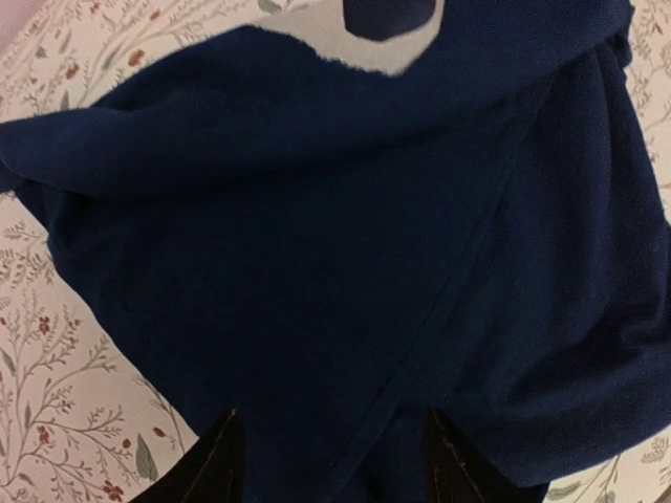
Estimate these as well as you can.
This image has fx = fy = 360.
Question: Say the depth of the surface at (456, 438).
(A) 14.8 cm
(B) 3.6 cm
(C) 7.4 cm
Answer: C

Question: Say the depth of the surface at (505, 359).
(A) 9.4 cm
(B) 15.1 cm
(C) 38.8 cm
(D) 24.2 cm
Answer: B

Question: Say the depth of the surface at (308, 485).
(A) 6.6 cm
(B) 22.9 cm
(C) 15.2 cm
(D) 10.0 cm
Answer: C

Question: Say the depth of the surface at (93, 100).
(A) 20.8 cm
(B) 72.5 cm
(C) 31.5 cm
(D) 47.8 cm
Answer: A

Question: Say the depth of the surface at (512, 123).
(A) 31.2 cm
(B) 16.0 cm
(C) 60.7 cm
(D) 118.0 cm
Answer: B

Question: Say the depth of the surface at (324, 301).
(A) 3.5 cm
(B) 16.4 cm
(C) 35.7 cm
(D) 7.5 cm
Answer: B

